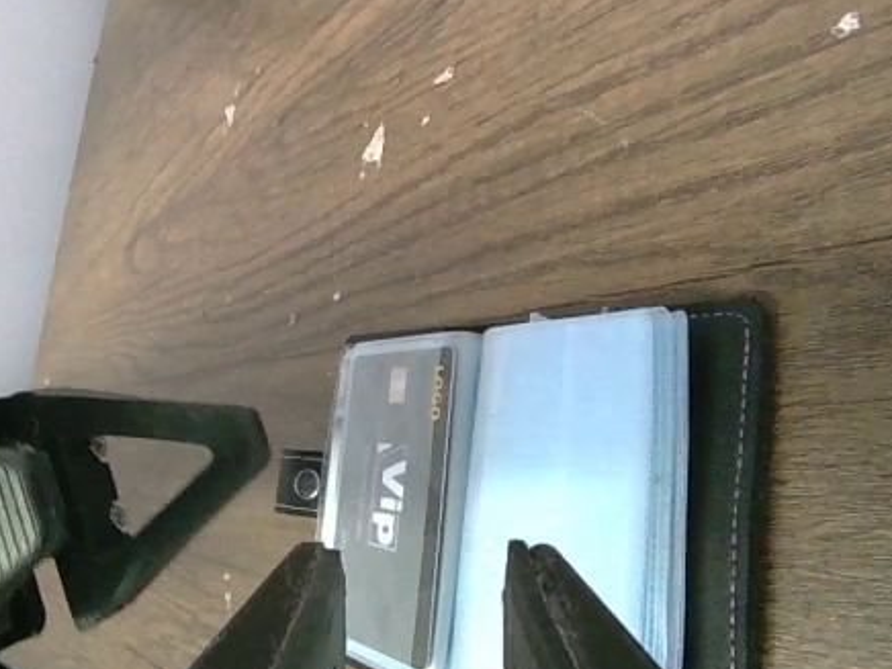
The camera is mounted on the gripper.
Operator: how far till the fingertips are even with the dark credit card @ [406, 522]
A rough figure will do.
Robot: 10 cm
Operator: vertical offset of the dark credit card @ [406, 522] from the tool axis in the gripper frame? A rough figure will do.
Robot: down 8 cm
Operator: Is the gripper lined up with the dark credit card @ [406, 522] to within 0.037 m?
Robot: nope
